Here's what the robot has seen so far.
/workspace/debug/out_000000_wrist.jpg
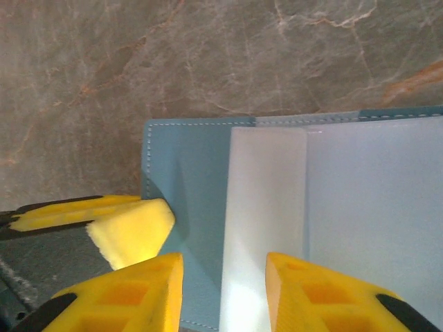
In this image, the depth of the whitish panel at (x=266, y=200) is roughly 110 millimeters.
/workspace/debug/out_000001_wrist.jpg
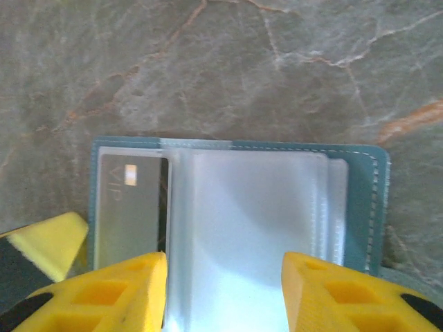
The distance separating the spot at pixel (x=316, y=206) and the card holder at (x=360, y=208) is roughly 15 millimeters.
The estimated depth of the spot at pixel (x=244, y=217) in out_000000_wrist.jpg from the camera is 116 millimeters.
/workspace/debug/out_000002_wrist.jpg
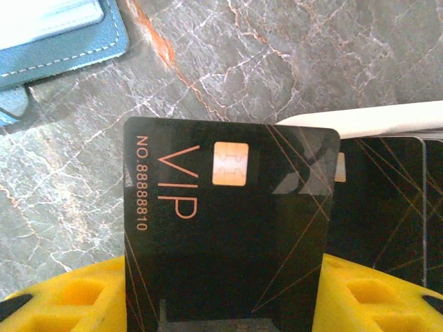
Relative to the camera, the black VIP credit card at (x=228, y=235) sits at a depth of 72 millimeters.
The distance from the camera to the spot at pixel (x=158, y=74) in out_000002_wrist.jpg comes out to 106 millimeters.
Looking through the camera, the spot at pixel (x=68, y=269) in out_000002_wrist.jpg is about 113 millimeters away.
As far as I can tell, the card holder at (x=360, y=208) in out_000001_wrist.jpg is 95 millimeters from the camera.
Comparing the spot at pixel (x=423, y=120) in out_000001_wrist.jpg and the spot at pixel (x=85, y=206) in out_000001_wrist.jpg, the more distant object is the spot at pixel (x=85, y=206) in out_000001_wrist.jpg.
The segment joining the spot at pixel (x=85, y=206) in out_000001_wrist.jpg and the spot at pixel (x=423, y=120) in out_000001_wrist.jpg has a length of 189 millimeters.
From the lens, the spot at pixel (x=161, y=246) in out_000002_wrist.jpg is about 71 millimeters away.
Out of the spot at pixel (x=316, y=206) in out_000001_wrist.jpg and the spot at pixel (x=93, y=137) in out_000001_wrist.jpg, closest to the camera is the spot at pixel (x=316, y=206) in out_000001_wrist.jpg.
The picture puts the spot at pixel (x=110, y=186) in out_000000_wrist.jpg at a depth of 182 millimeters.
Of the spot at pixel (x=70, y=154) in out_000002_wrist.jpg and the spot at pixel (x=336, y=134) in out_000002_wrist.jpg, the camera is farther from the spot at pixel (x=70, y=154) in out_000002_wrist.jpg.
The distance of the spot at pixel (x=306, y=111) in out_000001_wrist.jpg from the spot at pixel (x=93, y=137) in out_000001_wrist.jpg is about 136 millimeters.
